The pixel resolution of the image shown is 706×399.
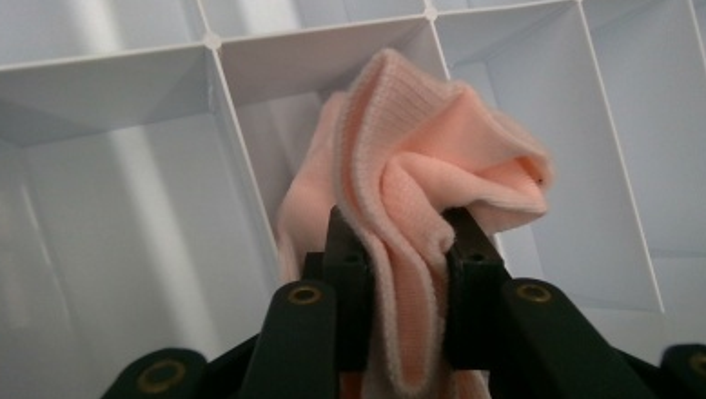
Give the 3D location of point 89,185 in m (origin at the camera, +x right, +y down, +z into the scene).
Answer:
(-0.082, -0.004, 0.124)

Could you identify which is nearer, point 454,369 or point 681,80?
point 454,369

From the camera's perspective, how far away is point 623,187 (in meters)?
0.13

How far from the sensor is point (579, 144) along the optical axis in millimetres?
141

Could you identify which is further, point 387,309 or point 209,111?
point 209,111

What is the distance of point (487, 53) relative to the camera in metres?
0.16

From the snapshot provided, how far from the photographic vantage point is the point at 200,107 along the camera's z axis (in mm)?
131

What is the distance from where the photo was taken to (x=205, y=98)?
4.92 inches

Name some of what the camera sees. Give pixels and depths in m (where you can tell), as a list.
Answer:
- pink cloth [416, 176]: 0.086 m
- compartment wall [244, 156]

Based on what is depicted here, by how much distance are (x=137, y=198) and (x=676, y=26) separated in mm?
207

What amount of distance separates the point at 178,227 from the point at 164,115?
0.120ft

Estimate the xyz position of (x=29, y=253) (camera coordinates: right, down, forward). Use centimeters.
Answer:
(-9.7, 1.6, 12.0)

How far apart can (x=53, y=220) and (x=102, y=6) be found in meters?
0.07

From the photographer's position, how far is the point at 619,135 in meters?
0.18

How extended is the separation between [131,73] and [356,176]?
2.44 inches

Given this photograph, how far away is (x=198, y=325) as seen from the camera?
0.428ft

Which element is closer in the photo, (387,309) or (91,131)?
(387,309)

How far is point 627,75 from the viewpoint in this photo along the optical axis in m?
0.17
